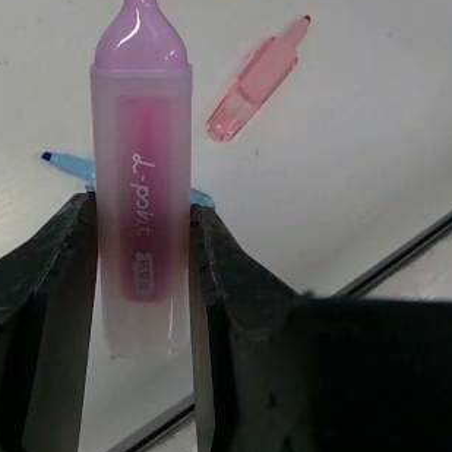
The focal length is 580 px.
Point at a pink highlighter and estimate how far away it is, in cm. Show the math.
Location: (138, 129)
Endpoints: (94, 152), (190, 152)
Size in the image = 190 − 94 = 96 px
Physical size ≈ 2.3 cm
Depth = focal length × physical size / size in the image = 580 × 2.3 / 96 = 13.9 cm
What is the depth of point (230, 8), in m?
0.406
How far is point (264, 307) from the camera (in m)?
0.079
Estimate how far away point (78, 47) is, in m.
0.375
